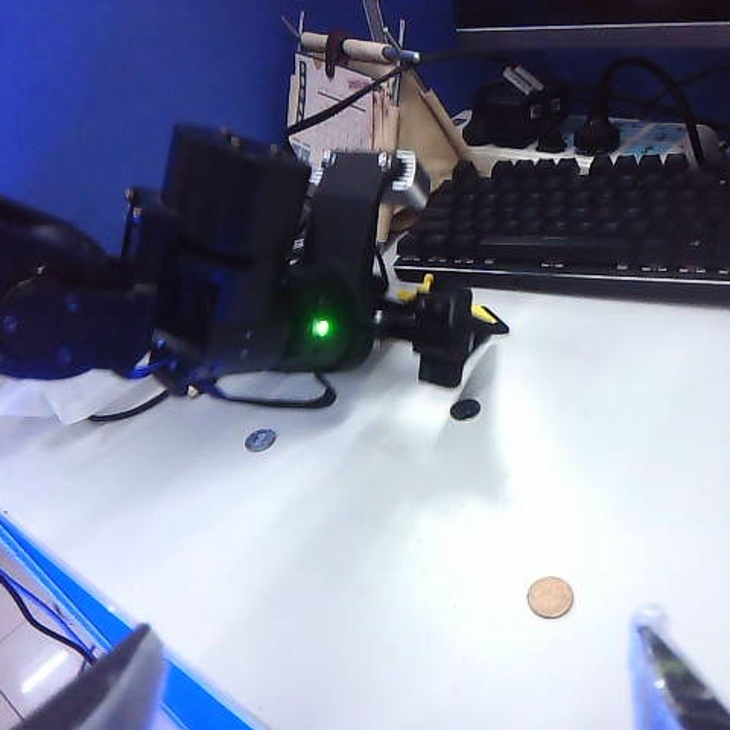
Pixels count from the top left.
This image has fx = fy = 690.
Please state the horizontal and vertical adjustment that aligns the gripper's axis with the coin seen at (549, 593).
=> 4.6 centimeters to the right, 16.9 centimeters down
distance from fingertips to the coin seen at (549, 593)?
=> 23.0 centimeters
